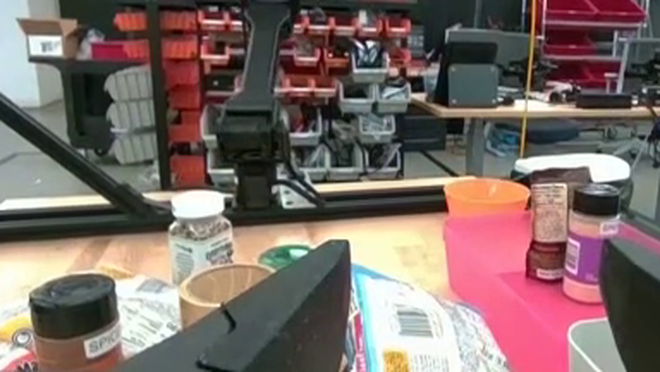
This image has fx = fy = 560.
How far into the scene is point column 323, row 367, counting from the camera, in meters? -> 0.09
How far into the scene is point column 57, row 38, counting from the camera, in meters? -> 3.96
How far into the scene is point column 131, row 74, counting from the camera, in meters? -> 2.90
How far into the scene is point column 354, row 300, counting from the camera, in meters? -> 0.35
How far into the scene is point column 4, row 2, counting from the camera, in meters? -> 5.12
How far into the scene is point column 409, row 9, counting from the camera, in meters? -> 2.38
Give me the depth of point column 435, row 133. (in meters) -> 4.27
